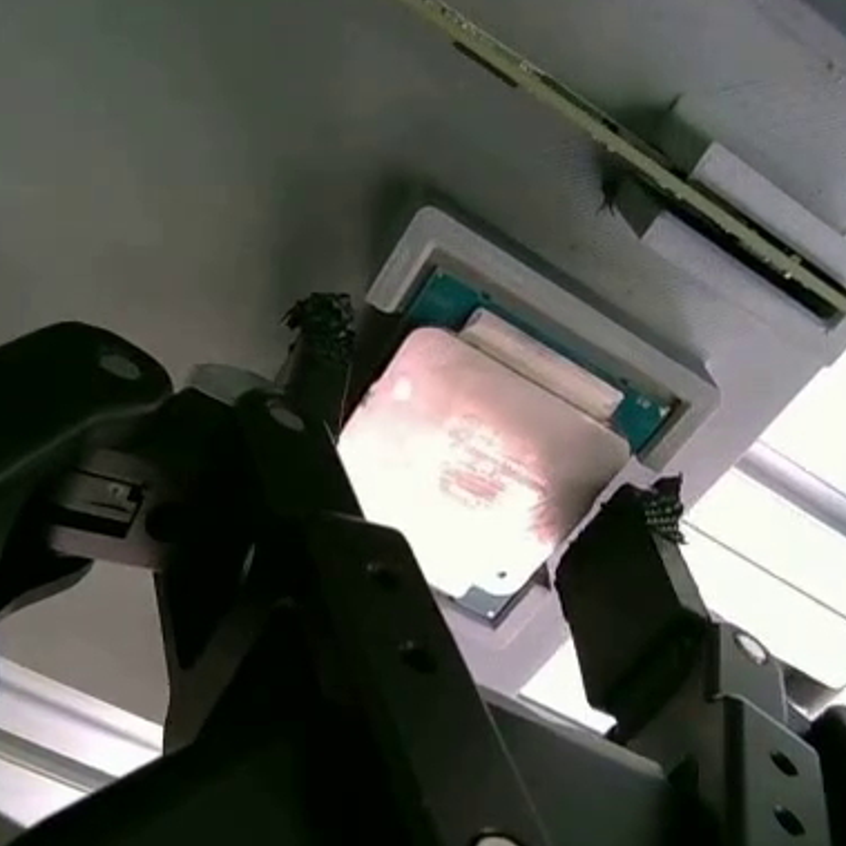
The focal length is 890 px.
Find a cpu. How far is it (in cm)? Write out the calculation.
Position in the image: (469, 460)
Edge pixels: (366, 394), (563, 536)
Apparent size = √((563 − 366)² + (536 − 394)²) = 243 px
Real size ≈ 4.2 cm
Depth = focal length × real size / apparent size = 890 × 4.2 / 243 = 15.4 cm
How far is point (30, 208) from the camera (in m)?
0.142
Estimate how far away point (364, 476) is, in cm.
14.7
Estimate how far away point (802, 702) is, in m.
0.206
